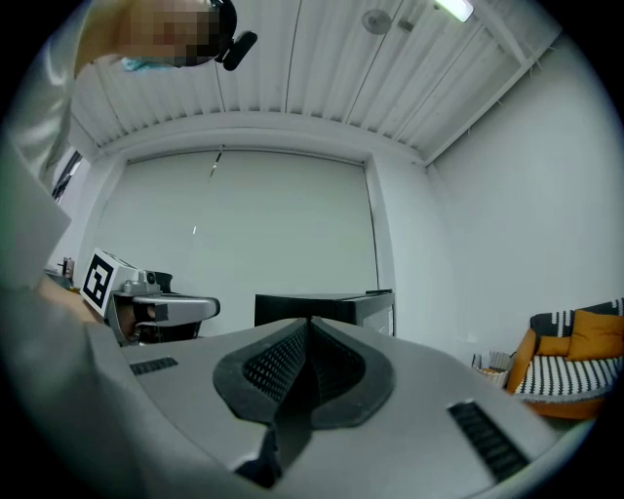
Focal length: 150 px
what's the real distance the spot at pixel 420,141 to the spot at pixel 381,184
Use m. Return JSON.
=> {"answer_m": 1.15}
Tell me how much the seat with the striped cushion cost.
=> Can't tell from the photo.
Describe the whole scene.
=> A wide fisheye view looks out over a grey gripper with dark textured fingers in a white-walled room with a ridged ceiling. A person in light clothing is on the left, near another grey device with a black-and-white square marker. A large pale panel fills the far wall, and there is a seat with cushions on the right.
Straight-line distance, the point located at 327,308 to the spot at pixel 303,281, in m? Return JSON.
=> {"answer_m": 0.93}
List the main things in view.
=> A gripper, a person, a device with a square marker, a dark box-like object, a seat with cushions, a basket-like container and a ceiling light.
